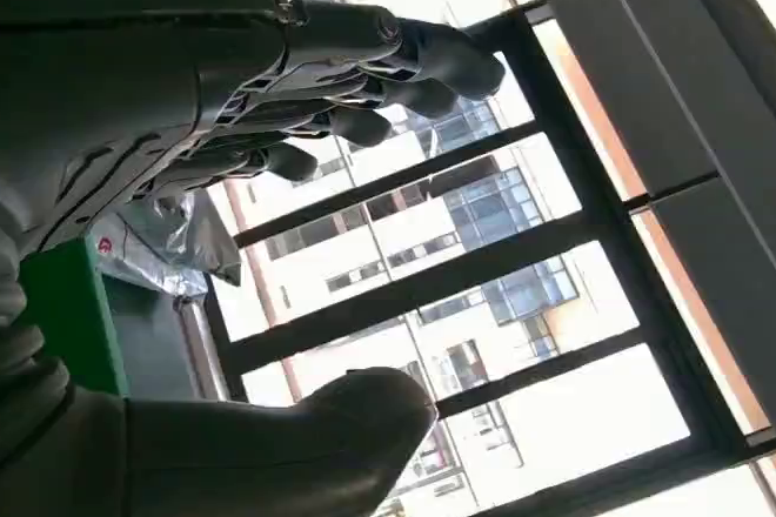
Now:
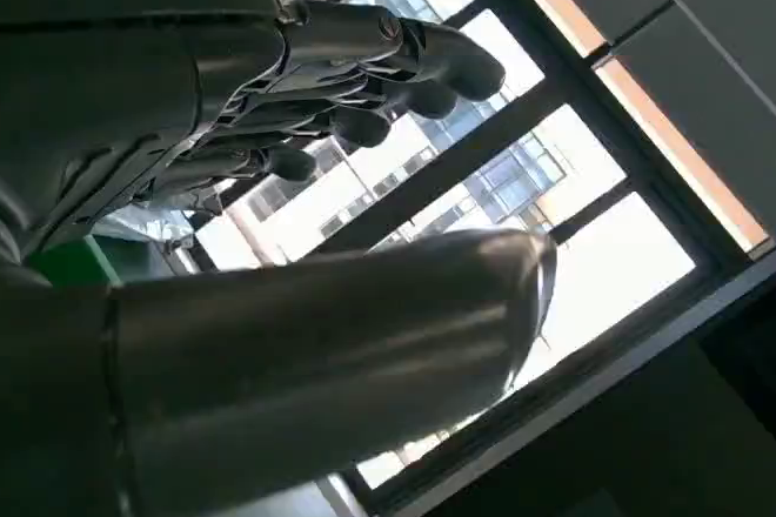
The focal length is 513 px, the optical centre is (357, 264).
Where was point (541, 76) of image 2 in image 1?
[578, 207]
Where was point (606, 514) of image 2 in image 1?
out of view
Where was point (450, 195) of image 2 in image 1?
[464, 295]
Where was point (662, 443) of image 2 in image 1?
out of view
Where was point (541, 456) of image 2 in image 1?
out of view
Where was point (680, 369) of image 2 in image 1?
out of view
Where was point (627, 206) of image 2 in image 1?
[634, 355]
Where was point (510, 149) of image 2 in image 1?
[532, 264]
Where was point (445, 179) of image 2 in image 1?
[462, 278]
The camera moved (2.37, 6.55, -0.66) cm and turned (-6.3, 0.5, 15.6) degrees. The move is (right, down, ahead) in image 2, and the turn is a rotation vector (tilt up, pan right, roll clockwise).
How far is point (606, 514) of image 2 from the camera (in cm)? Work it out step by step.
Same point in image 1: out of view, so can't triangulate
Depth ≈ 32.2 cm
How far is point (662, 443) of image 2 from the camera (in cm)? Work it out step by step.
Same point in image 1: out of view, so can't triangulate
Depth ≈ 31.9 cm
